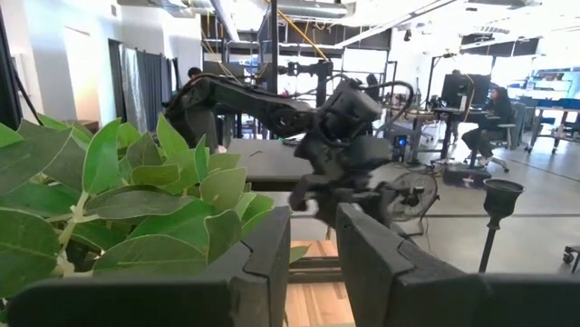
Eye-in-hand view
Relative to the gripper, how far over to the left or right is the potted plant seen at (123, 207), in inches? It's 2.8 in left.
